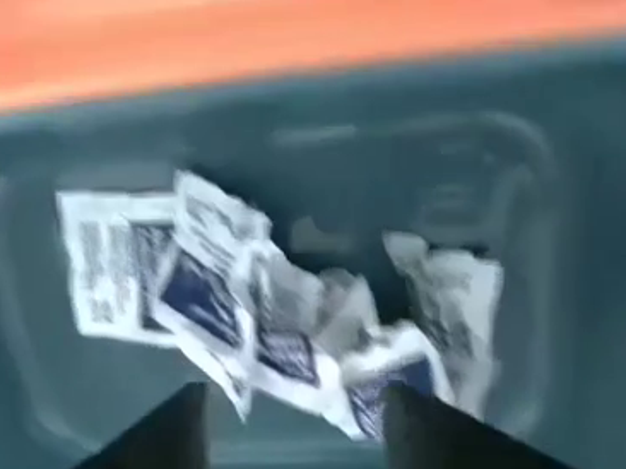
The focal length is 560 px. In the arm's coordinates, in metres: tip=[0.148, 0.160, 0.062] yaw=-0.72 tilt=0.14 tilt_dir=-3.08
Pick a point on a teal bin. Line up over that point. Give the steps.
Teal bin: at (582, 160)
Spot straight below the gripper: (297, 290)
Offset right in the image ≈ 0.072 m
Offset up in the image ≈ 0.036 m
Image right, in the arm's axes = (cos(yaw), sin(yaw)) = (cos(-0.72), sin(-0.72)) = (0.752, -0.659)
Image up, in the arm's axes = (-sin(yaw), cos(yaw)) = (0.659, 0.752)
Move = offset right · image right + offset up · image up = 0.072 · (0.752, -0.659) + 0.036 · (0.659, 0.752) = (0.078, -0.020) m
Goal = tip + move = (0.148, 0.160) + (0.078, -0.020) = (0.226, 0.140) m
Length of the move = √(0.078² + (-0.020)²) = 0.081 m
Already lined up (within 0.02 m)? 0.081 ≥ 0.02, so no
